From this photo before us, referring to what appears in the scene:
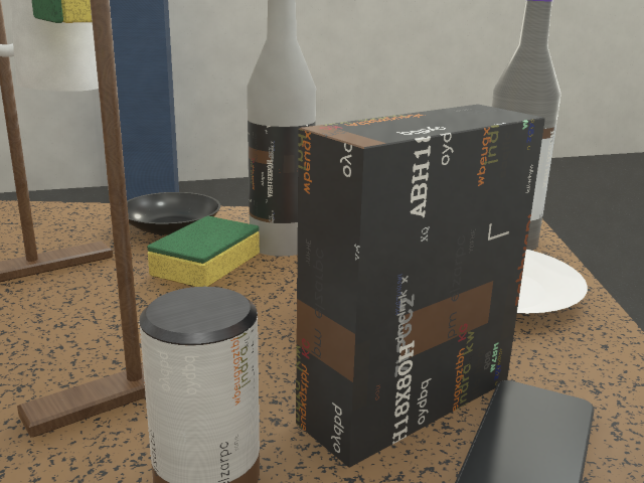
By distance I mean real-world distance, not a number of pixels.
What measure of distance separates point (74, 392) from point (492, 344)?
12.25 inches

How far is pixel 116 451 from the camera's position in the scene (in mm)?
454

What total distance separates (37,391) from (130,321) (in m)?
0.098

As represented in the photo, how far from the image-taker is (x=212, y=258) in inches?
27.17

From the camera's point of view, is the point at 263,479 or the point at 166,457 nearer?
the point at 166,457

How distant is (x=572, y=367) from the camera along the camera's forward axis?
1.841 ft

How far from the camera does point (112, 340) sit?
1.934 ft

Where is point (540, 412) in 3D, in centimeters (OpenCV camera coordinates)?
(16.1, 12.5, 48.8)

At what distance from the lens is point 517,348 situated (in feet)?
1.933

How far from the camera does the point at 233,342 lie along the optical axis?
0.366 metres

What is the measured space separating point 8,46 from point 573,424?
0.546m

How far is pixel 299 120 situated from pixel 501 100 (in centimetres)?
23.1

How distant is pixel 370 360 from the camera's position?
421 millimetres

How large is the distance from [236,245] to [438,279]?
0.336 m

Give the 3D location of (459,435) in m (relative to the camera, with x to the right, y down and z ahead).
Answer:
(0.098, 0.138, 0.475)

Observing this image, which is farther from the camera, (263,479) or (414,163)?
(263,479)

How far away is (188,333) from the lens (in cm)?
35.8

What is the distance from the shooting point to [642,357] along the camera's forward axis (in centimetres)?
57.8

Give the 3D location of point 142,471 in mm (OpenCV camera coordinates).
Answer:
(-115, 148, 436)

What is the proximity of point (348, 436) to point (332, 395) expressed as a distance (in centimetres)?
2.7
